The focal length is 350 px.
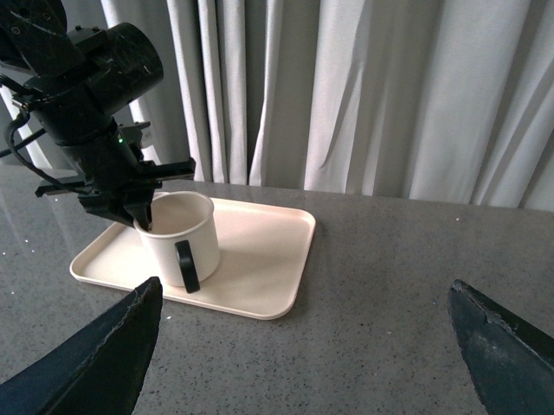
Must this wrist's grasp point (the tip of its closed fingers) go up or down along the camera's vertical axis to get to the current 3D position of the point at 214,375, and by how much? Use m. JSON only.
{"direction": "down", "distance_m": 0.136}

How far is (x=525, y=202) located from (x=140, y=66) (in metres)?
0.618

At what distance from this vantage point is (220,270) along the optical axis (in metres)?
0.457

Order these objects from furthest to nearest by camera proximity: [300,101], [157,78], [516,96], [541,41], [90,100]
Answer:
1. [300,101]
2. [516,96]
3. [541,41]
4. [157,78]
5. [90,100]

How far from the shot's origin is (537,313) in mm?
393

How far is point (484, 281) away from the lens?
0.438m

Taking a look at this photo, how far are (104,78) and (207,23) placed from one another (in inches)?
11.05

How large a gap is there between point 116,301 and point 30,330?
89 mm

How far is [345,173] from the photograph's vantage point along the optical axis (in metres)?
0.597

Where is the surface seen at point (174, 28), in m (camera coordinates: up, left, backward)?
(0.276, 0.155, -0.517)

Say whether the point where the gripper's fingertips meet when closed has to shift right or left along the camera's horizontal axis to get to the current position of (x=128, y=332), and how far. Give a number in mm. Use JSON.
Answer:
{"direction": "left", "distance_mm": 42}

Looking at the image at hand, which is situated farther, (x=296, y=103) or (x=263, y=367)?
(x=296, y=103)

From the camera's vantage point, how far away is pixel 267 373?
0.333 m

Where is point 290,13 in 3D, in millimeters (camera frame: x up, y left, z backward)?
(289, -19, -498)

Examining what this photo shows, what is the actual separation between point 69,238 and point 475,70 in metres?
0.634

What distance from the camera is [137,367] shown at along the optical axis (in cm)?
8.4

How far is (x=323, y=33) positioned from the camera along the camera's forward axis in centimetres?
48.7

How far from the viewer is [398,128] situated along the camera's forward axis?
1.859ft

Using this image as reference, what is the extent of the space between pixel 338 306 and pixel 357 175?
0.277m

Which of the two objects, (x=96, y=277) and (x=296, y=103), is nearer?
(x=96, y=277)

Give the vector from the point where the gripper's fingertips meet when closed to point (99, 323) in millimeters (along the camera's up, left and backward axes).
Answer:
(-3, 48, 24)

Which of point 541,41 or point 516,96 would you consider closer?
point 541,41

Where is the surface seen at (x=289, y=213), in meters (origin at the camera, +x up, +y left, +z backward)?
(-0.002, -0.020, -0.565)

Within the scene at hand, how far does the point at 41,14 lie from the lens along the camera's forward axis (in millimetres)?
234

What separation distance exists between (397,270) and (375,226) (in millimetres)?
101

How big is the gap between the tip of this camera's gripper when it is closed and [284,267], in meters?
0.364

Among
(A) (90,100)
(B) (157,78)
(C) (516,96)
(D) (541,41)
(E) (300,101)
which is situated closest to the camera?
(A) (90,100)
